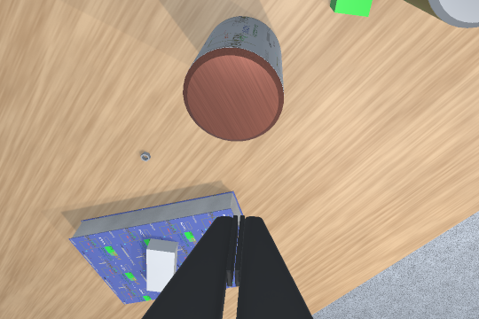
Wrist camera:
Is the book located at the right of the gripper, in this picture? no
Is the nut located at the right of the gripper, in this picture? no
Is the can at pixel <236, 81> located at the right of the gripper, in this picture? no
Is the block at pixel <160, 263> located at the right of the gripper, in this picture? no
Is the spot at pixel <123, 56> located at the right of the gripper, in this picture? no
Is the spot at pixel <22, 204> located at the right of the gripper, in this picture? no
